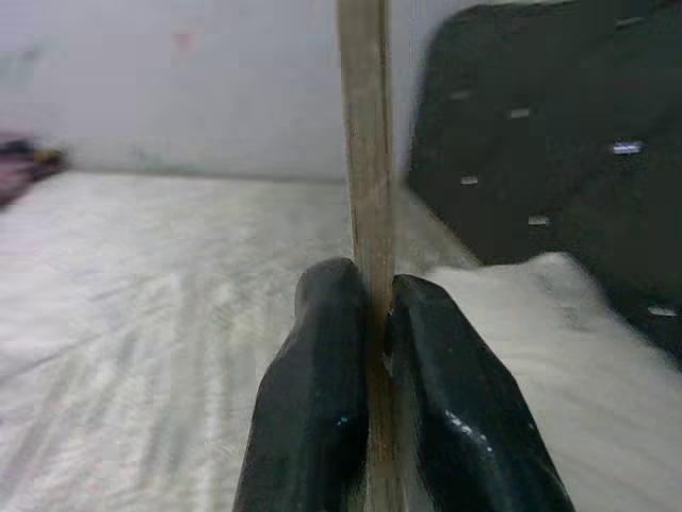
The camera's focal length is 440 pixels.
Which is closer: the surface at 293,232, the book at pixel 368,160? the book at pixel 368,160
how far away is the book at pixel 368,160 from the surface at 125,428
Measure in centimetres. 57.3 centimetres
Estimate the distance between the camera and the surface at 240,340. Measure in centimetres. 69.5 centimetres
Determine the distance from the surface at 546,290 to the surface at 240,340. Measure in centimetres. 47.1 centimetres
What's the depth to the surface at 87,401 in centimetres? 56.1 centimetres
